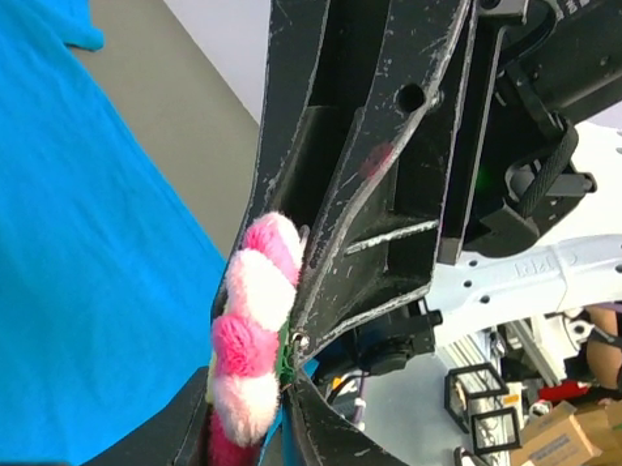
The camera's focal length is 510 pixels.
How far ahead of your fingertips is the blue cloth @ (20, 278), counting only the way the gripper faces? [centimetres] 15.0 centimetres
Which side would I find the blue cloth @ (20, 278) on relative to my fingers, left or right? left
